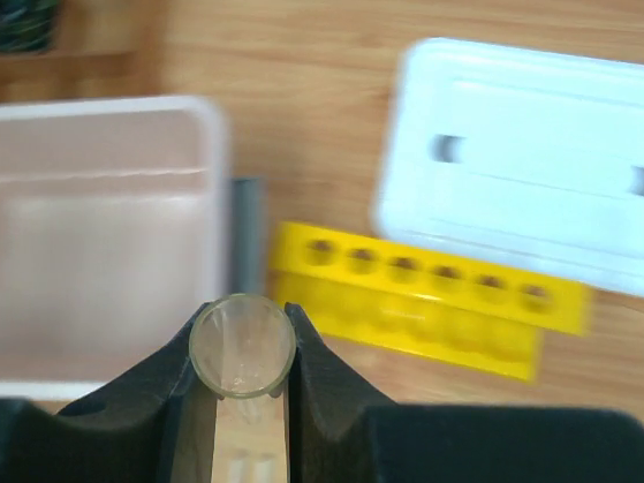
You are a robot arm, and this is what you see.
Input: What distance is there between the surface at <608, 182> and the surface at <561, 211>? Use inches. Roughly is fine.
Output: 2 inches
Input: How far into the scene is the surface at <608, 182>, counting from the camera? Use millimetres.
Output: 484 millimetres
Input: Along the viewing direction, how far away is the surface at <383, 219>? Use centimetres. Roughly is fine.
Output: 48 centimetres
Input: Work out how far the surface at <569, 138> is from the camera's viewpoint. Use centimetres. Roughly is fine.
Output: 49 centimetres
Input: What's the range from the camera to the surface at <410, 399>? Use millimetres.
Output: 443 millimetres
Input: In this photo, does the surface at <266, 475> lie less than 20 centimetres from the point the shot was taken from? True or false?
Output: False
